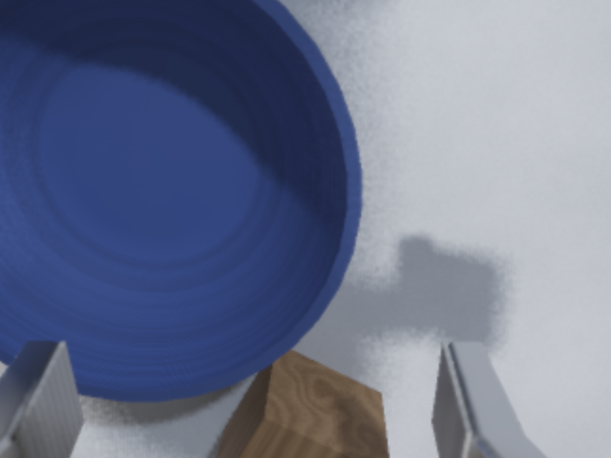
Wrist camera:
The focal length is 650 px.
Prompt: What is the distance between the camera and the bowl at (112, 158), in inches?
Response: 6.1

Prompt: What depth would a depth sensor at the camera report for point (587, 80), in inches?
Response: 5.9

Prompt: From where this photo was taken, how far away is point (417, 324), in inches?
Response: 6.8

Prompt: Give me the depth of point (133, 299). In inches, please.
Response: 6.4

